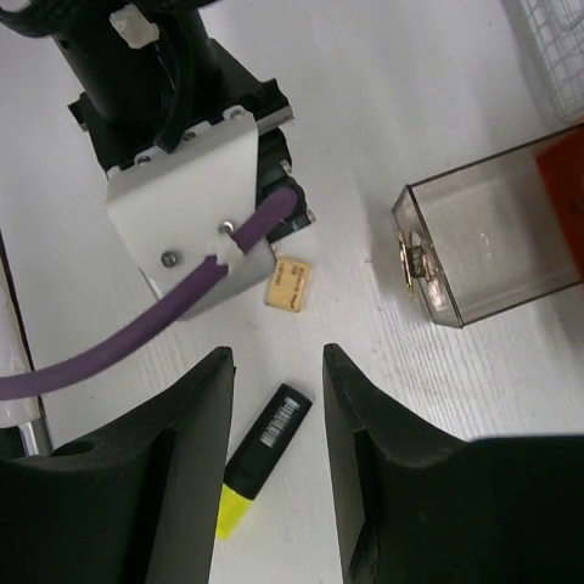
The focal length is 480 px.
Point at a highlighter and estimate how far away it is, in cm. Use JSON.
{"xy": [256, 459], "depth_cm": 30.3}
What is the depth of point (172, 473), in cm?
7.6
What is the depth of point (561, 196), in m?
0.305
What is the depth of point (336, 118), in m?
0.321
